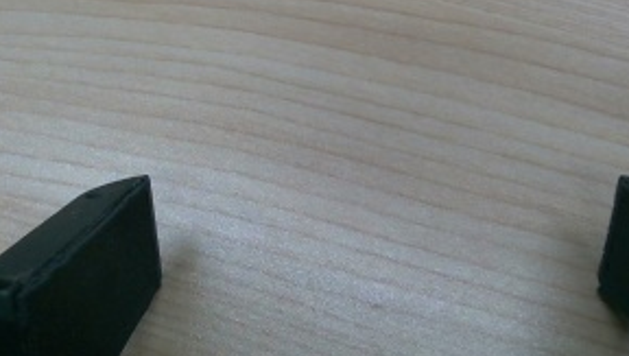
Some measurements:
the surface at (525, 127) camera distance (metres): 0.11
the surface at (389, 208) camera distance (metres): 0.11
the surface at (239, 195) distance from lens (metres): 0.11
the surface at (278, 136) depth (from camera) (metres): 0.11
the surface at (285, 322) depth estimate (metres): 0.10
